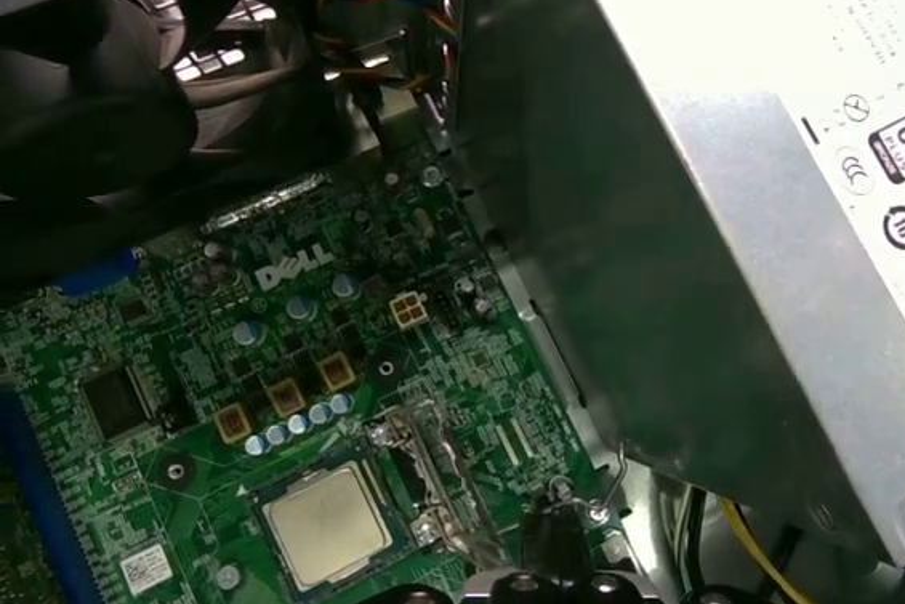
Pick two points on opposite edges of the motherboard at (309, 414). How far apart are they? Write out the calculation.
Real span ≈ 16.0 cm
Opposite edges: (67, 515), (523, 326)
Span in the image = √((523 - 67)² + (515 - 326)²) = 494 px
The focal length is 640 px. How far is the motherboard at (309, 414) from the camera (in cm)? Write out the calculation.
Depth = focal length · real span / span in the image = 640 · 16.0 / 494 = 20.7 cm
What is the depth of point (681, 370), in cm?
12.9
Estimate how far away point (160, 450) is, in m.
0.207
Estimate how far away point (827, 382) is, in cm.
8.9
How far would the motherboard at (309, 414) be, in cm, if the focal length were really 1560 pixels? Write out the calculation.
Depth = focal length · real span / span in the image = 1560 · 16.0 / 494 = 50.5 cm
